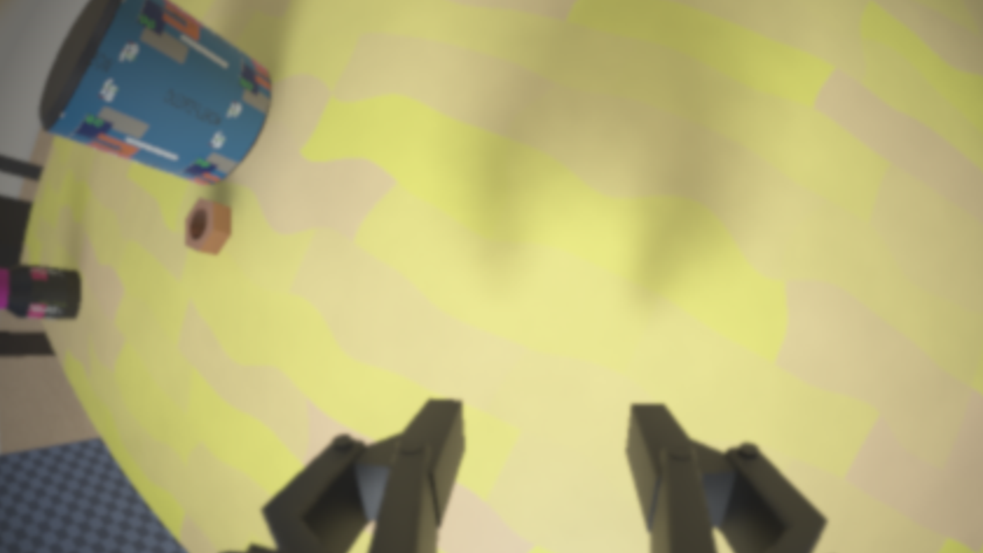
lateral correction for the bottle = left
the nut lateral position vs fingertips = left: 16.0 cm
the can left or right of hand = left
